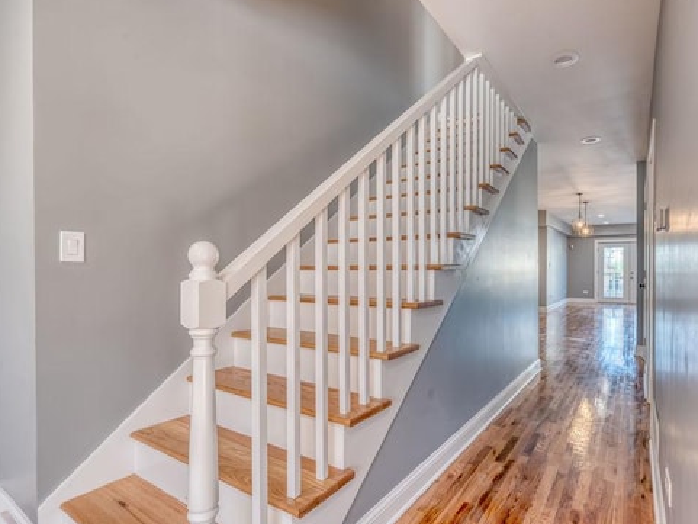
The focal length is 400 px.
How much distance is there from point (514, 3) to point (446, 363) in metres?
1.95

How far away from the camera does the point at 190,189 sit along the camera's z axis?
6.68ft

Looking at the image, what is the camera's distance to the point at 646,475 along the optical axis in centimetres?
201

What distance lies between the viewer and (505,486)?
1972mm

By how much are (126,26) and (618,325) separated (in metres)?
8.45

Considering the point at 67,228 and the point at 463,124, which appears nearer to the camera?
the point at 67,228

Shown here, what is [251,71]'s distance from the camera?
2.31 metres

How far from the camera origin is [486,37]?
7.87 feet

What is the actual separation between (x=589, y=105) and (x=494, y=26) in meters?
1.38

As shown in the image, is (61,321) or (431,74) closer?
(61,321)

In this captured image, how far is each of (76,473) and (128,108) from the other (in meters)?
1.51

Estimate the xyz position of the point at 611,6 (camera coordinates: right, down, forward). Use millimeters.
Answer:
(1365, -1321, 2020)

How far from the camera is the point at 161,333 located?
6.38ft

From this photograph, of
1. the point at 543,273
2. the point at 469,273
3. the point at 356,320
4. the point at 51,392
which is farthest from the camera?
the point at 543,273

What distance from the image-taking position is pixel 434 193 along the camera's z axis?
2093 mm

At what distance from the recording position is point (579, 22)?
84.8 inches

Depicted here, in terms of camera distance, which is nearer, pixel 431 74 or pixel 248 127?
pixel 248 127

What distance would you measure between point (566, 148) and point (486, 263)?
2406 mm

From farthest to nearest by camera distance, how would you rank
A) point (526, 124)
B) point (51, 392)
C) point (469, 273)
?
point (526, 124)
point (469, 273)
point (51, 392)

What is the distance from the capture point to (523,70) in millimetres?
2715

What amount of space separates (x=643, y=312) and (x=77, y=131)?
5592 millimetres

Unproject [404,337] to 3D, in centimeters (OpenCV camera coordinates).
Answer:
(26, 35, 186)

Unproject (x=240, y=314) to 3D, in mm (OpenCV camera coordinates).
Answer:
(-578, 287, 2250)
